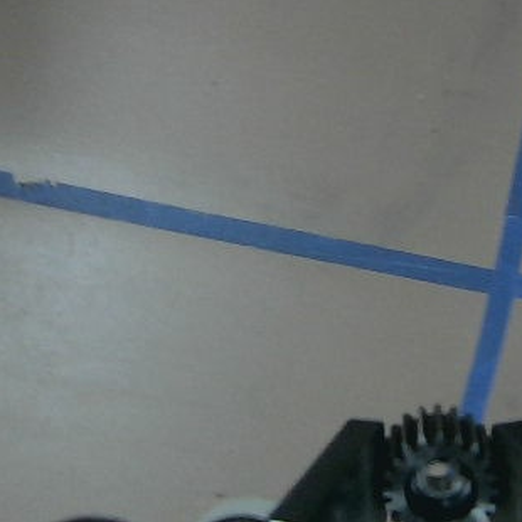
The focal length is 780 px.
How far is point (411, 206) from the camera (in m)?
0.30
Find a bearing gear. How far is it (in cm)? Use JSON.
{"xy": [438, 480], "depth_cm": 13.5}
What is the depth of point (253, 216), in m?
0.30
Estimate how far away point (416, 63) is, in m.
0.29
